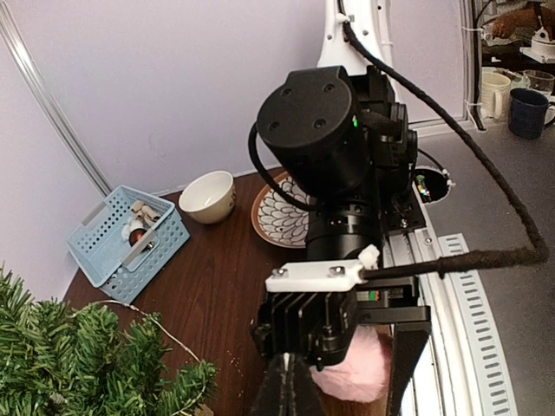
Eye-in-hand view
Between pixel [304, 217] and pixel [423, 142], how far is it, in millimeters? -> 308 mm
Which is further into the scene, pixel [304, 217] or pixel [381, 291]? -> pixel [304, 217]
Where along the depth axis is pixel [303, 84], counting from the camera, in millimeters? -> 166 mm
Find out if pixel [423, 142] is farther than 430 mm from the camera
Write 1 for yes and 0 for no. -> 1
Where along the depth axis is pixel [343, 164], counting from the camera, in millimeters? -> 162 mm
How far is it from pixel [133, 310] over to pixel [343, 164], in millimeters? -> 471 mm
